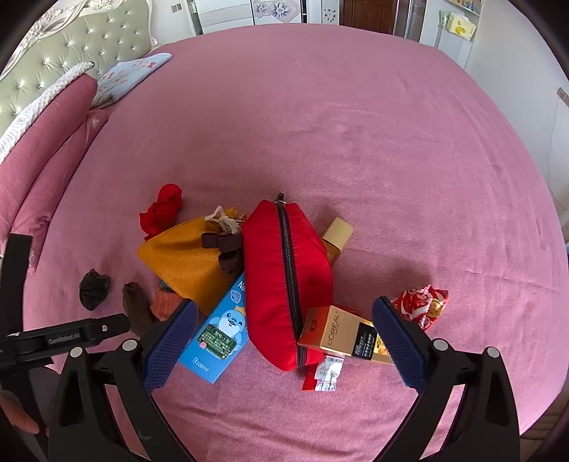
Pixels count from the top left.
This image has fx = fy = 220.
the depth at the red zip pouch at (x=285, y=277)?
Along the camera's viewing axis, the red zip pouch at (x=285, y=277) is 0.199 metres out.
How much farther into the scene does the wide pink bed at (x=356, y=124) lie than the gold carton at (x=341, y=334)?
The depth of the wide pink bed at (x=356, y=124) minus the depth of the gold carton at (x=341, y=334) comes out to 0.206 metres.
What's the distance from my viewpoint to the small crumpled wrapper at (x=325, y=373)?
Seen from the camera, the small crumpled wrapper at (x=325, y=373) lies at a depth of 0.186 metres.
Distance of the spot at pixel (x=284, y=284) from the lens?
The distance between the lens and the spot at pixel (x=284, y=284) is 0.197 metres.
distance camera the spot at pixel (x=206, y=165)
In camera coordinates, the spot at pixel (x=206, y=165) has a depth of 0.354 metres.
